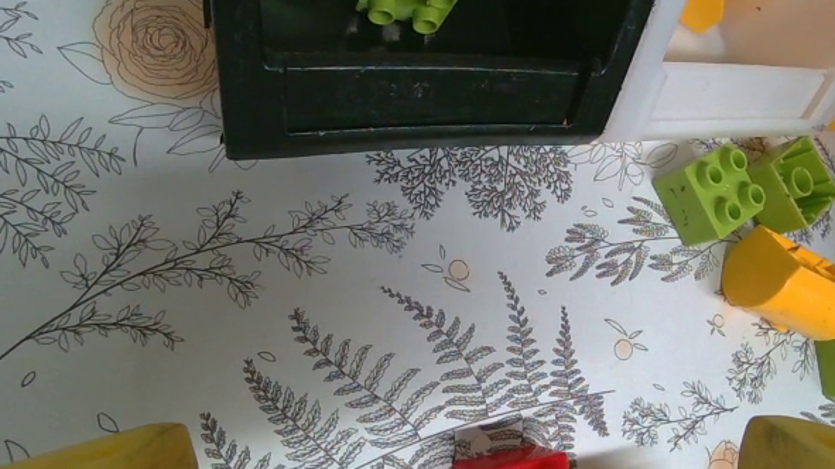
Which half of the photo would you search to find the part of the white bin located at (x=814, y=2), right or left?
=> Right.
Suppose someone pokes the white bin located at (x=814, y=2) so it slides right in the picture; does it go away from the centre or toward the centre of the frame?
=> Away from the centre.
